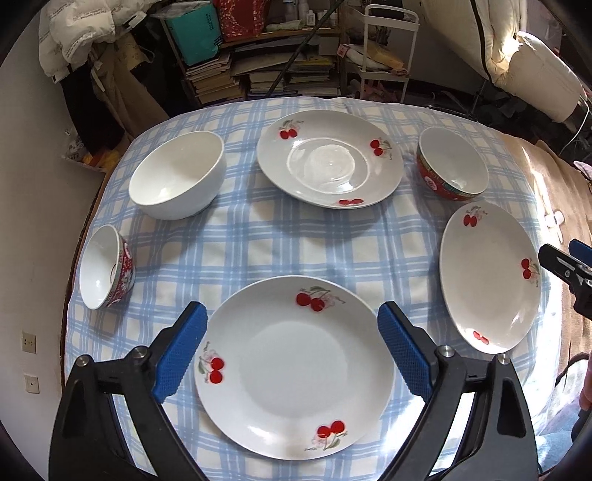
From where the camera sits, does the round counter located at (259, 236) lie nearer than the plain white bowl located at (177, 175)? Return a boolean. true
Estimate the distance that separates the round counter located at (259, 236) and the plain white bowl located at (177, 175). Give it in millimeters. Around 163 millimeters, point to point.
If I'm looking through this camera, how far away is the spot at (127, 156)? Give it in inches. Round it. 15 inches.
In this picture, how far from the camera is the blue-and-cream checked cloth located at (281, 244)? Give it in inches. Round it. About 9 inches from the camera.
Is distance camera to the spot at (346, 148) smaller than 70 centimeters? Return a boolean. true
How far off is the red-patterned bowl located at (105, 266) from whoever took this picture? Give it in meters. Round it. The camera is 0.25 meters from the red-patterned bowl located at (105, 266).
